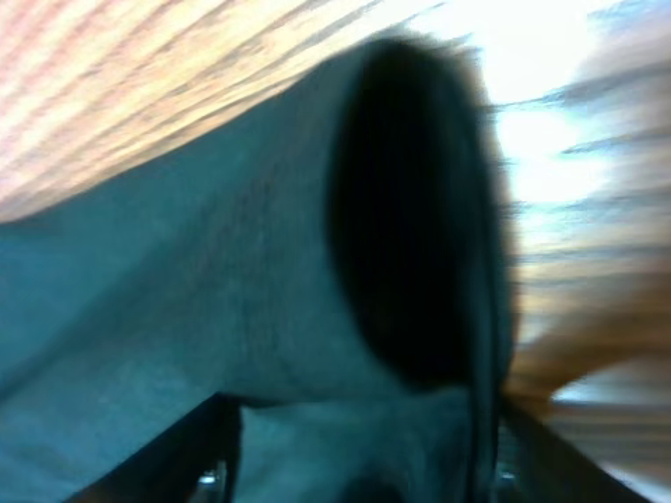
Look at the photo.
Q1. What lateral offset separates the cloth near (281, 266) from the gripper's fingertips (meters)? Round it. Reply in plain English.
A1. The left-right offset of the cloth near (281, 266) with respect to the end effector is 0.02 meters left.

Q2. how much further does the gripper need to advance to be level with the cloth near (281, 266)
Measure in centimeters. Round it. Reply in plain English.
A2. The approach depth from the fingertips to the cloth near (281, 266) is about 2 centimeters.

